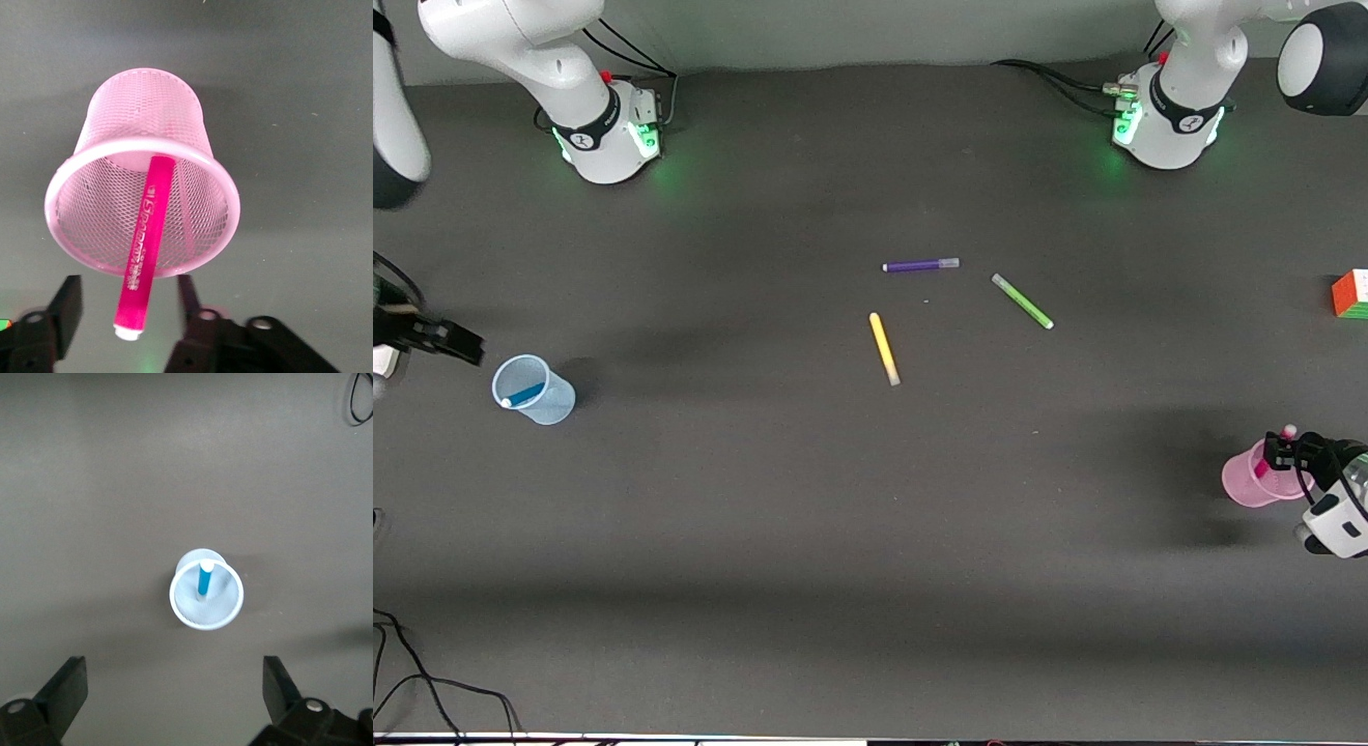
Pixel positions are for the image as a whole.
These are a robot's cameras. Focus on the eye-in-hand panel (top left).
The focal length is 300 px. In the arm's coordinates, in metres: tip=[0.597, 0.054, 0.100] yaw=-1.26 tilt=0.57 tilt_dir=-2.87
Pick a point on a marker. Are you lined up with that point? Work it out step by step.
Marker: pixel (148, 234)
Spot straight below the gripper: (137, 184)
Offset right in the picture ≈ 0.011 m
Offset up in the picture ≈ 0.047 m (measured in the arm's xy plane; from this camera angle, the point appears below the landing spot)
Picture right, in the arm's axes = (cos(yaw), sin(yaw)) = (cos(-1.26), sin(-1.26)) = (0.306, -0.952)
Picture up, in the arm's axes = (-sin(yaw), cos(yaw)) = (0.952, 0.306)
Move = offset right · picture right + offset up · picture up = 0.011 · (0.306, -0.952) + 0.047 · (0.952, 0.306) = (0.048, 0.004) m
Goal = tip + move = (0.597, 0.054) + (0.048, 0.004) = (0.645, 0.058) m
Distance to move = √(0.048² + 0.004²) = 0.048 m
Lined up (within 0.02 m)? 0.048 ≥ 0.02, so no
